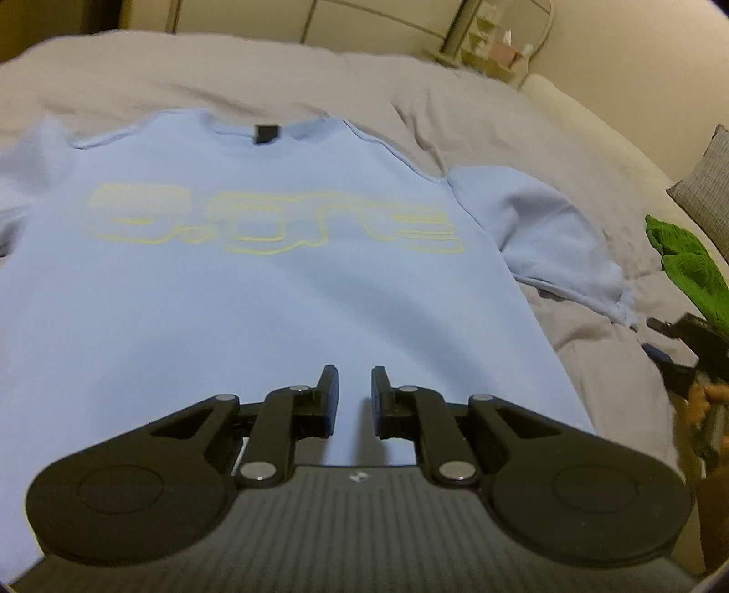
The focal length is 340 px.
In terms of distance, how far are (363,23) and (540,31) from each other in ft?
3.350

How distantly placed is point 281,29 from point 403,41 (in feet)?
2.469

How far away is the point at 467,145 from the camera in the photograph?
1.712 ft

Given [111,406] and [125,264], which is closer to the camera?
[111,406]

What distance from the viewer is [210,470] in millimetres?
56

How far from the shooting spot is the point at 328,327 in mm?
225

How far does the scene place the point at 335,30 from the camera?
1532 millimetres

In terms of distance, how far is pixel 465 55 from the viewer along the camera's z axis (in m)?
1.633

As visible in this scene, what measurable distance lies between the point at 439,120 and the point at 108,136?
54.5 cm

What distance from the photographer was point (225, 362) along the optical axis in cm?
18.2

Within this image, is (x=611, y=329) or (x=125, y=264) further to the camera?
(x=611, y=329)

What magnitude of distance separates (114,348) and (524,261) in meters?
0.402

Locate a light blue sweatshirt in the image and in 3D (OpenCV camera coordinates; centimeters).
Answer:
(255, 292), at (-7.6, -0.3, 22.4)

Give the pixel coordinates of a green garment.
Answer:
(687,269)

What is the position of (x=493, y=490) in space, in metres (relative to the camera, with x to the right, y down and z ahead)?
(0.024, 0.036, 0.052)

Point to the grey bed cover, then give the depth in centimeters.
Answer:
(455, 100), 61.4 centimeters

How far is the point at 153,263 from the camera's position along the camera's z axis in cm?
20.6

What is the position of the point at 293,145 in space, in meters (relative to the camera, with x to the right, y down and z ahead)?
(-0.089, -0.185, 0.381)

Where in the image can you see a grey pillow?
[705, 195]

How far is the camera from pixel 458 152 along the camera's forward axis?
50.9 centimetres

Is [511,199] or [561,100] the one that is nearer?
[511,199]
